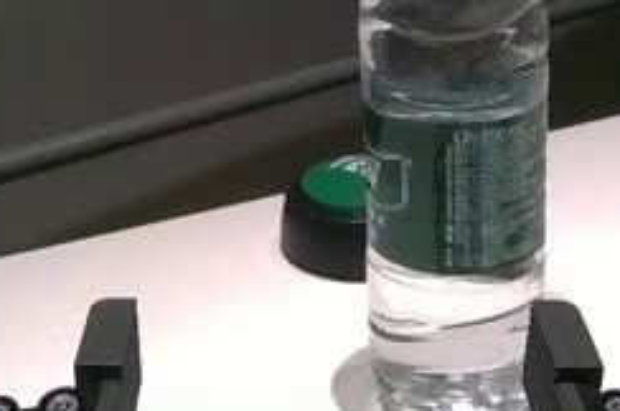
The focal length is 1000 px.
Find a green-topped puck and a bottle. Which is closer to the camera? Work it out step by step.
Green-topped puck: pixel (321, 232), depth ≈ 46.0 cm
Bottle: pixel (451, 11), depth ≈ 29.6 cm
Compare the depths: 29.6 < 46.0
Answer: bottle
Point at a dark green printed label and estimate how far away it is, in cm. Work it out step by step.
Pixel: (456, 199)
Edge pixels: (371, 193), (543, 188)
Size in the image = √((543 - 371)² + (193 - 188)²) = 172 px
Actual size ≈ 5.5 cm
Depth = focal length × actual size / size in the image = 1000 × 5.5 / 172 = 32.0 cm
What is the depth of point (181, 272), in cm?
48.0
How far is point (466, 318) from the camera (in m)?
0.32
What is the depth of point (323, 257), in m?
0.46
